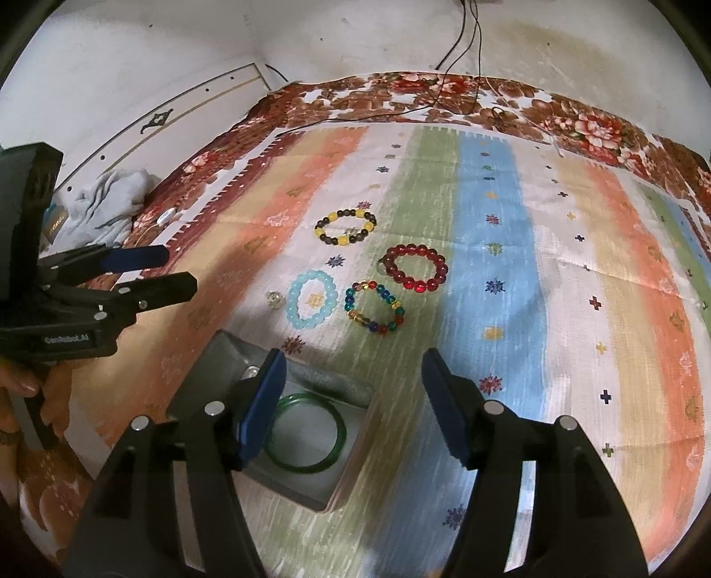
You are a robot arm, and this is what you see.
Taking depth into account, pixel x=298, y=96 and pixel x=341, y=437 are 109 cm apart.
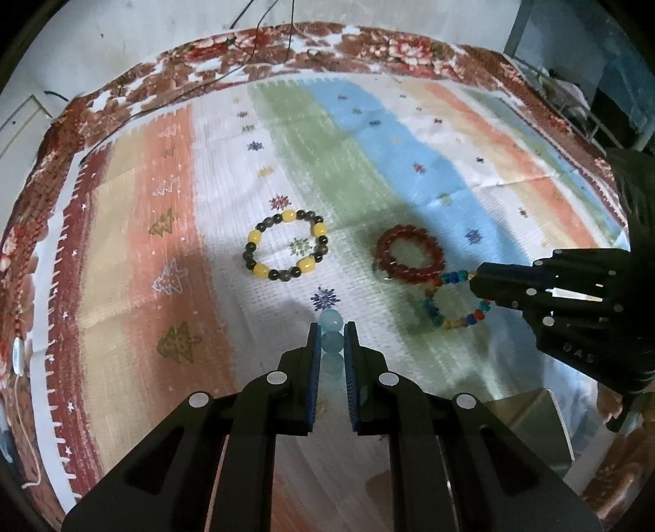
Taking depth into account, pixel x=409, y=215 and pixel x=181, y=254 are 24 cm apart.
